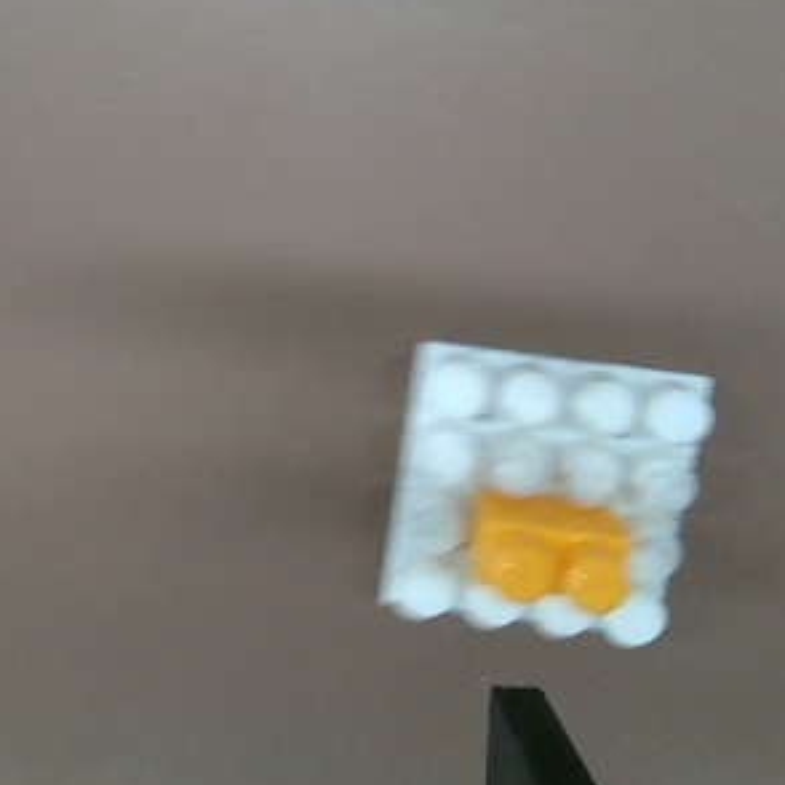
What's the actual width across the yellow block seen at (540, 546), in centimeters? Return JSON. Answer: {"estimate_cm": 6.4}
